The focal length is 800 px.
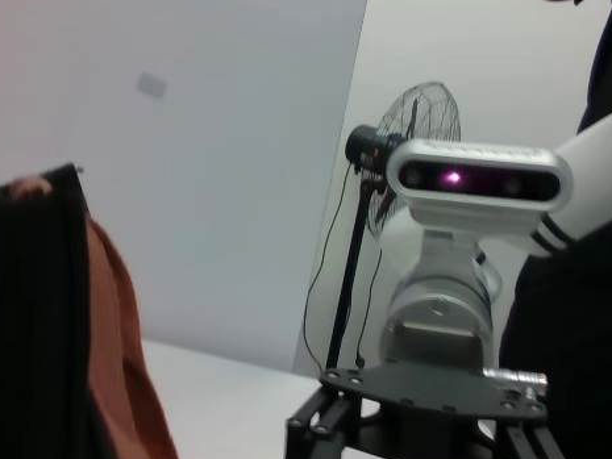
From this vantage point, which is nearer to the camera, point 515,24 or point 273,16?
point 273,16

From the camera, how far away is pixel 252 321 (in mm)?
824

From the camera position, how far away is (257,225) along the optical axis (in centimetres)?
81.7

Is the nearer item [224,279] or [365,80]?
[224,279]

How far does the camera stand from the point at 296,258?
818 millimetres

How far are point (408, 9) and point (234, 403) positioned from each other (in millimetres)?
2154

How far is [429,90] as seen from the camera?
8.760 ft

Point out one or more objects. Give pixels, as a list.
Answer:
- fan (417, 134)

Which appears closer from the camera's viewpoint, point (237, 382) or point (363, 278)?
point (237, 382)

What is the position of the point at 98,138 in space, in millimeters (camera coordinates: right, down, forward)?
(-216, -94, 821)

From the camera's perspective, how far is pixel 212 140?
2.670 feet

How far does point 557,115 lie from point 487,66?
0.272 meters

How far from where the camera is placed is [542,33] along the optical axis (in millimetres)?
2609

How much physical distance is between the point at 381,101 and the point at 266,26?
1896 mm

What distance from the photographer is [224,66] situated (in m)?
0.808

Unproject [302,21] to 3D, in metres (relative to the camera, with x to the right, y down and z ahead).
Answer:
(-0.004, -0.209, 0.800)

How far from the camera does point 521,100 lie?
263.3 cm

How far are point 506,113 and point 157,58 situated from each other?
6.579 ft
